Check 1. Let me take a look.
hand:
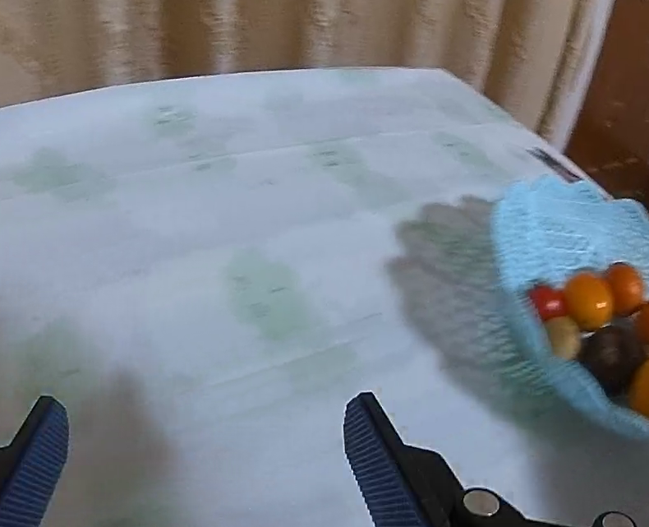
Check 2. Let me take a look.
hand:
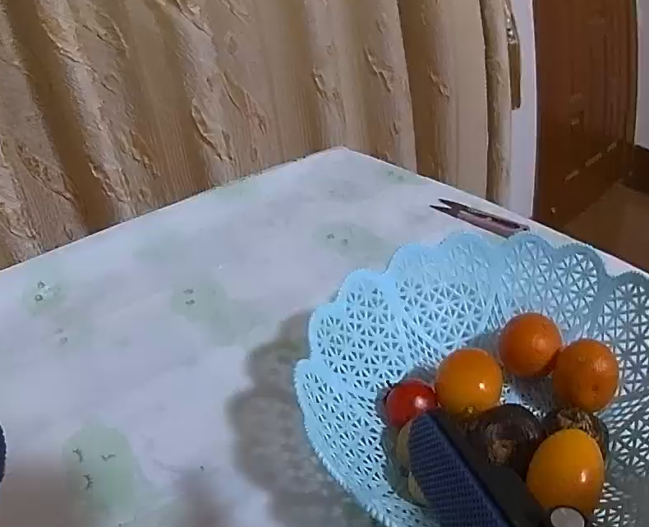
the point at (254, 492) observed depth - 23.3 cm.
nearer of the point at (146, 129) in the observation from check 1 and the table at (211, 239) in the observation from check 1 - The table at (211, 239) in the observation from check 1.
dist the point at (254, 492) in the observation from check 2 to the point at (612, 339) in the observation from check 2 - 21.9 cm.
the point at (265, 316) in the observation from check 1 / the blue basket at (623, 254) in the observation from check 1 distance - 28.1 cm.
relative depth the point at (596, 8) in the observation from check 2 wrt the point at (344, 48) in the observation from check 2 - 71.8 cm.
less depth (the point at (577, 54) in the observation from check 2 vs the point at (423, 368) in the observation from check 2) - The point at (423, 368) in the observation from check 2.
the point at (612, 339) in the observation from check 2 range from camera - 26.3 cm.
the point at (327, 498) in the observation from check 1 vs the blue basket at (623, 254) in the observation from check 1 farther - The blue basket at (623, 254) in the observation from check 1.
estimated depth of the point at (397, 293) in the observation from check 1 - 30.8 cm.
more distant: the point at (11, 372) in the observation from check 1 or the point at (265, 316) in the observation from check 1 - The point at (265, 316) in the observation from check 1.
